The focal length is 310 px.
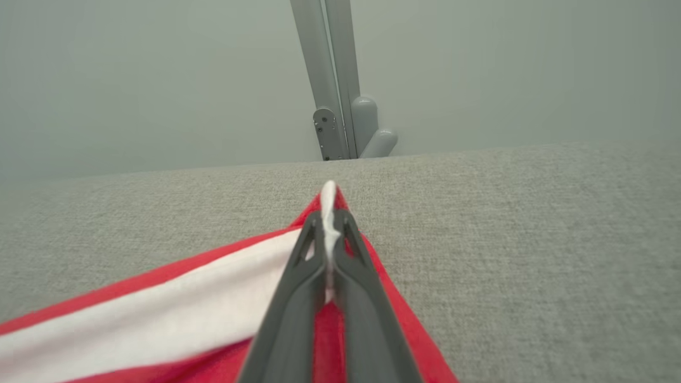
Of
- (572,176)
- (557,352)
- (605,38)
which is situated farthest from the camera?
(605,38)

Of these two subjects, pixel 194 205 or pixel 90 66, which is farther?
pixel 90 66

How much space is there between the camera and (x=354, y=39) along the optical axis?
1.392ft

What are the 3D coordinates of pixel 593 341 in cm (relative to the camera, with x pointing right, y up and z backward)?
(7.1, -4.2, -8.9)

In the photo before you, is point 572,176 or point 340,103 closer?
point 572,176

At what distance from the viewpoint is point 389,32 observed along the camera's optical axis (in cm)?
41.6

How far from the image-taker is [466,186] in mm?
142

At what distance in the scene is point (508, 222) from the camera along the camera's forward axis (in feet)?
0.402

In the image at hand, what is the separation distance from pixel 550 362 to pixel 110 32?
0.598 m

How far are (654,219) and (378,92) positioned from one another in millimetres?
390

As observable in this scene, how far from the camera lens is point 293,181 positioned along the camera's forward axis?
0.171m

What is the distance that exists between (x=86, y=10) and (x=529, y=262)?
23.46 inches

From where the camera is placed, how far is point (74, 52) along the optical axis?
45.3cm

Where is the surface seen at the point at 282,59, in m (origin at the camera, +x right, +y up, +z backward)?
(-0.084, 0.190, -0.443)

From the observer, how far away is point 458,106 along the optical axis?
458 millimetres

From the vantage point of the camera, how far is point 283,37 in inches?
16.70

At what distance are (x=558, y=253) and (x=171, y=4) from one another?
505 mm

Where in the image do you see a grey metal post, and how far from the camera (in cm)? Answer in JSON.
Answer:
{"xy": [325, 62], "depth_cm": 44.4}

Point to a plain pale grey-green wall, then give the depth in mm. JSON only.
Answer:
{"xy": [103, 56], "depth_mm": 456}
